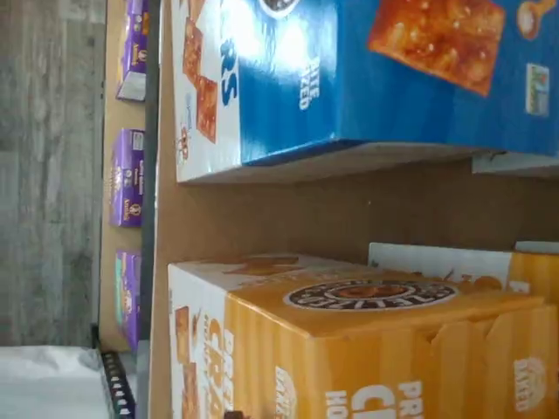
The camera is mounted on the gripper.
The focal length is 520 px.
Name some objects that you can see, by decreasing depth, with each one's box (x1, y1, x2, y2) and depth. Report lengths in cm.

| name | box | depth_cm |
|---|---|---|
| purple box | [116, 0, 148, 101] | 82.6 |
| purple box | [115, 250, 141, 352] | 77.9 |
| purple box | [111, 129, 144, 227] | 74.3 |
| blue cracker box | [472, 153, 559, 178] | 37.6 |
| yellow cracker box | [369, 242, 559, 305] | 23.5 |
| blue cracker box | [172, 0, 559, 182] | 15.4 |
| yellow cracker box | [169, 255, 558, 419] | 15.0 |

